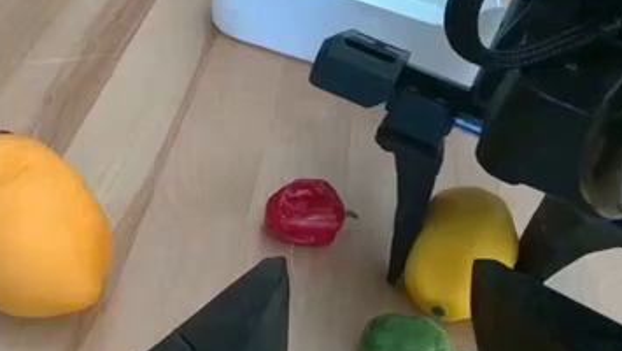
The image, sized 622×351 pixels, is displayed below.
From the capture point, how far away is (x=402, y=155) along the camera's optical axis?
233 millimetres

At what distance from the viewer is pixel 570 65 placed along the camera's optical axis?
178mm

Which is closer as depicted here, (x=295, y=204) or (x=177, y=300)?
(x=177, y=300)

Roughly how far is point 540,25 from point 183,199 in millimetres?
177

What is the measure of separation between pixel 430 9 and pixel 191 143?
243 mm

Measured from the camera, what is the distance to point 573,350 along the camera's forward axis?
71mm

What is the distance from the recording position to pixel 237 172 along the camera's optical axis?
0.299 meters

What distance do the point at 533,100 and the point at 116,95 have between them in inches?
8.90

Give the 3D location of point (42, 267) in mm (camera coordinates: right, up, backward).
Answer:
(-91, -31, -195)

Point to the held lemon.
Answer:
(465, 253)

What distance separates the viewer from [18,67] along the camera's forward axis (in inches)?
12.26

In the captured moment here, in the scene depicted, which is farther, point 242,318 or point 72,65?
point 72,65

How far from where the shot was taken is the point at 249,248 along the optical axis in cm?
27.0

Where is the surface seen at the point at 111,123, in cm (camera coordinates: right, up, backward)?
(-10.4, 2.7, -30.1)

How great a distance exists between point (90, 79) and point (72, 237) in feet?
0.473

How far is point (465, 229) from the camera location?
0.250 meters

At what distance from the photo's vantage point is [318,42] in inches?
14.11
